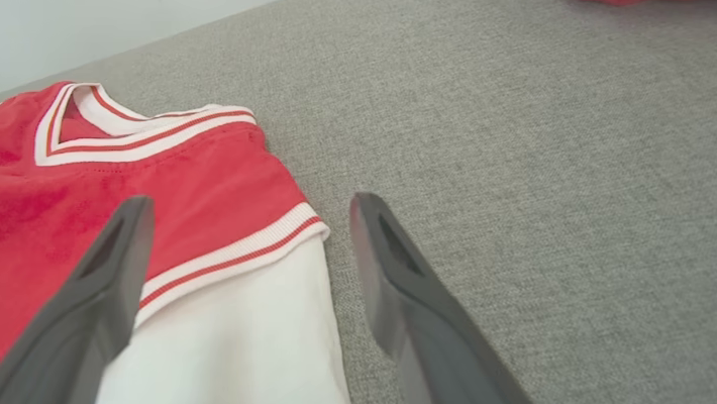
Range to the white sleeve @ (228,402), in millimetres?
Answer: 132mm
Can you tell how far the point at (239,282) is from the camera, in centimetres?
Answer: 15.9cm
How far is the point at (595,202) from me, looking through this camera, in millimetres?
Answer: 180mm
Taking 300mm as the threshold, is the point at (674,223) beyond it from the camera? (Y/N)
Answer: N
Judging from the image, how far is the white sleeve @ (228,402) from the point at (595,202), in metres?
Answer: 0.136m
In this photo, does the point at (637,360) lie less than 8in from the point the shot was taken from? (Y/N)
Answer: Y
